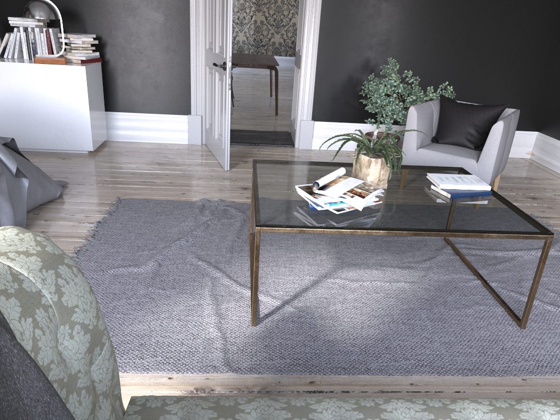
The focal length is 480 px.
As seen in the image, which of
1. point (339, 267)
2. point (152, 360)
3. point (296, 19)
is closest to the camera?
point (152, 360)

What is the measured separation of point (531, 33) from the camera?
5464mm

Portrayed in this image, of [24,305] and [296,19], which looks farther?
[296,19]

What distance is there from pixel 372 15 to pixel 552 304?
3.72 meters

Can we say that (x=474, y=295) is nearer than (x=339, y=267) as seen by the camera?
Yes

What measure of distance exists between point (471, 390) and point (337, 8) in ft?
14.2

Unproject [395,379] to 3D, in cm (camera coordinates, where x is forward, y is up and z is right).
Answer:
(215, -71, 51)

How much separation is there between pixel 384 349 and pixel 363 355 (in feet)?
0.40

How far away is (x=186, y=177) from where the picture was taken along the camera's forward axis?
14.9 feet

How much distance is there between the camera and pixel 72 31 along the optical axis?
5.15 m

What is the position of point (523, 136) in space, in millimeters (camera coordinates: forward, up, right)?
(5912, 1015, 2964)

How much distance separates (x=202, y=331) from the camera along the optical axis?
7.82ft

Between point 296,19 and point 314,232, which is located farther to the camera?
point 296,19

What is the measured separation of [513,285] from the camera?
2995 mm

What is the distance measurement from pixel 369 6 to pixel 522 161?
261 centimetres

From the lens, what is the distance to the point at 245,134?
6.13 meters

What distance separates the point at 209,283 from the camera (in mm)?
2796

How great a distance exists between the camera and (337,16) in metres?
5.26

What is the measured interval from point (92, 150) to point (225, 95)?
5.08 ft

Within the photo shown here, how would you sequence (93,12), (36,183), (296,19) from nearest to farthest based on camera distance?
(36,183)
(93,12)
(296,19)

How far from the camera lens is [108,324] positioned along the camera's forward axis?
2.39 metres

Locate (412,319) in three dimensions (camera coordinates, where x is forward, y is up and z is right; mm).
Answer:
(2593, -532, 709)

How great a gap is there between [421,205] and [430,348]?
2.43ft
